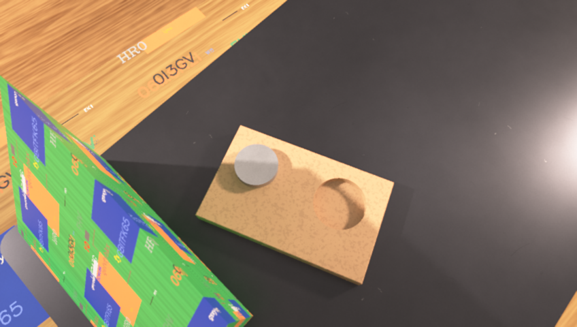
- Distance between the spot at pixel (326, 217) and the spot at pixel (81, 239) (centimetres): 15 centimetres
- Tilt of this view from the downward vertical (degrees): 21 degrees
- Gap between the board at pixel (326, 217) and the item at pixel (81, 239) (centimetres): 2 centimetres
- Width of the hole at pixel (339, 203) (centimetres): 4 centimetres
